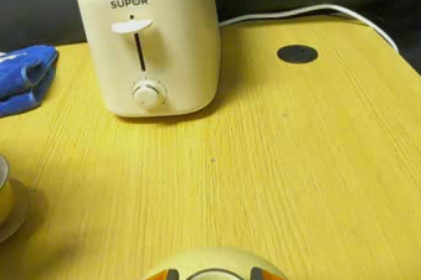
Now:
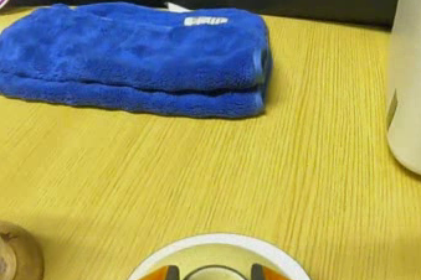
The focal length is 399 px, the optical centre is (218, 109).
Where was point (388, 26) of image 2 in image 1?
hidden
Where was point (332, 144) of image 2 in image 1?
[76, 114]
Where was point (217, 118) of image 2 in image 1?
[9, 114]
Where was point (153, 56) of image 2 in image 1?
out of view
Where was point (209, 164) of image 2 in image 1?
[0, 140]
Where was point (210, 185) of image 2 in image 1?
out of view
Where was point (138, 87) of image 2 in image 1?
out of view
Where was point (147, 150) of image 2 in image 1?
out of view
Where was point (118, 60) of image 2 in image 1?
out of view
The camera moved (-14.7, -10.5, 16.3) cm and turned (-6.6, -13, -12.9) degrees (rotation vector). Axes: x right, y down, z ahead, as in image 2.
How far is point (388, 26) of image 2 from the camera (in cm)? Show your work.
Match in image 1: hidden, so can't triangulate
Depth ≈ 46.8 cm
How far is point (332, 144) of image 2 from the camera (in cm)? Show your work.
Match in image 1: (76, 114)
Lens distortion: too large to triangulate
Depth ≈ 31.3 cm
